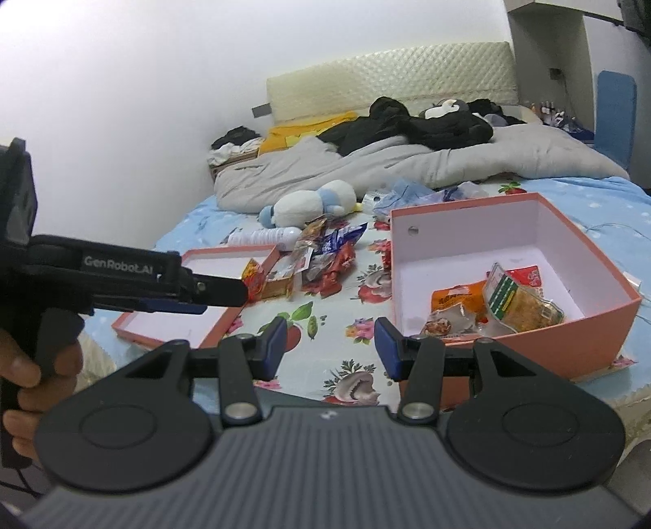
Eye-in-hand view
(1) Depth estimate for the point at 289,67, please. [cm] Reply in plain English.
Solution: Around 198.5 centimetres.
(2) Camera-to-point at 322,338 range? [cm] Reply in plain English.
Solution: Its depth is about 47.6 centimetres.
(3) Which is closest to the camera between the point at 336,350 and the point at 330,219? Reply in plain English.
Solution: The point at 336,350 is closer to the camera.
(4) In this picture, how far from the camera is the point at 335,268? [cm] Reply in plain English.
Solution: That's 58.6 centimetres.
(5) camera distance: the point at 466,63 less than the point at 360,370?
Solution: no
